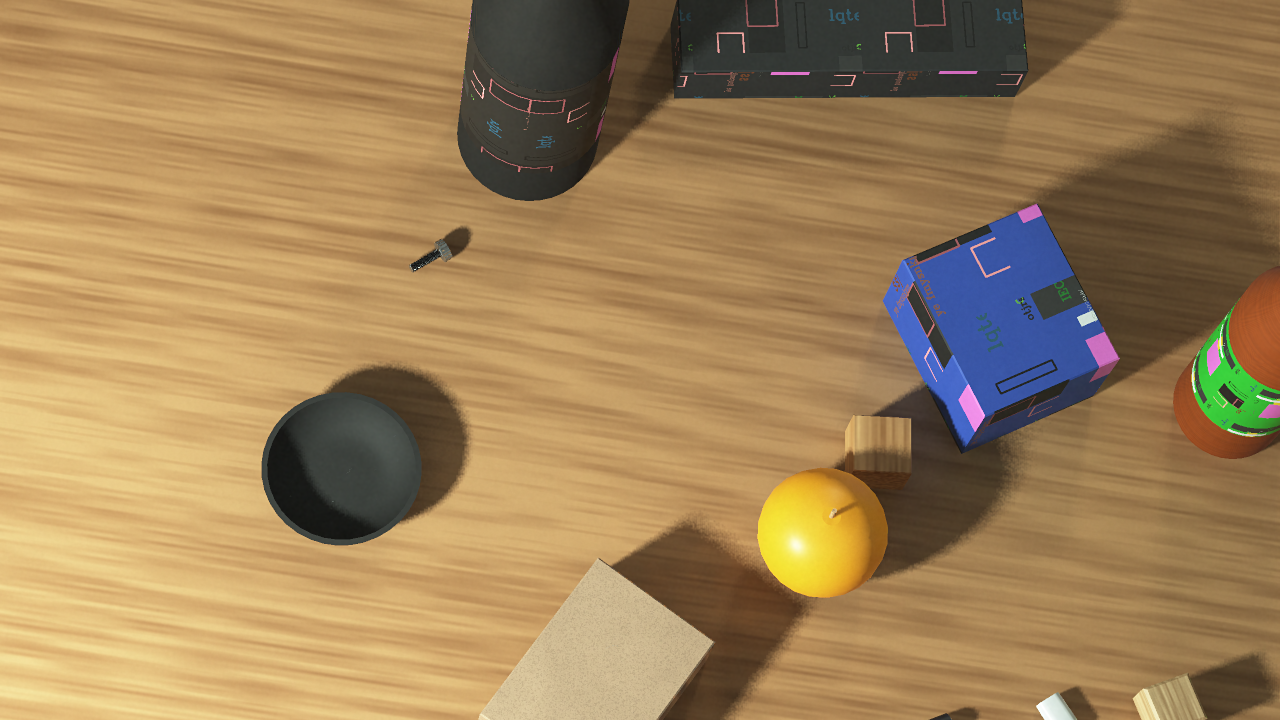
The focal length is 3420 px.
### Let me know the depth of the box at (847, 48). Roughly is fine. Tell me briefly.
The box at (847, 48) appears at a camera distance of 6ft.

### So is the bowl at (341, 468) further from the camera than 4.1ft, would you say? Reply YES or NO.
YES

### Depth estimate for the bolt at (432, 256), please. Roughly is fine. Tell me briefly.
The bolt at (432, 256) is at a depth of 6ft.

